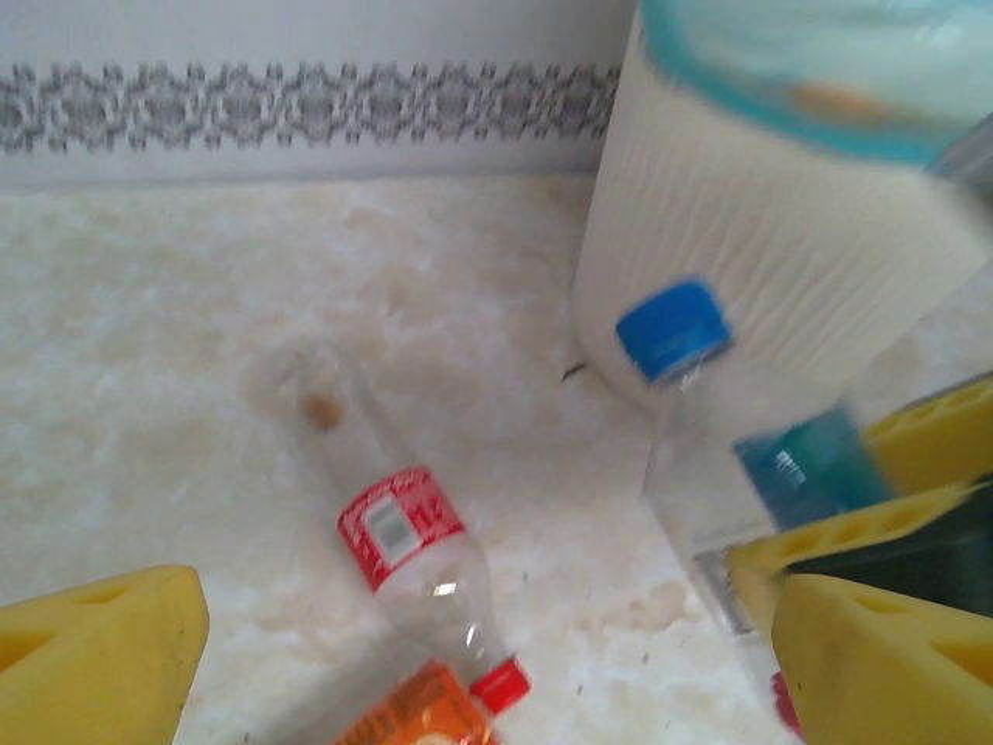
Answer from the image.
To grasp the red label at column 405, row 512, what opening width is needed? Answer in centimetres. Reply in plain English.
The red label at column 405, row 512 measures 5.8 centimetres across.
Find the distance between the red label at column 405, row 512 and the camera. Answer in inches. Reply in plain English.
From the viewpoint of this photo, the red label at column 405, row 512 is 12.7 inches away.
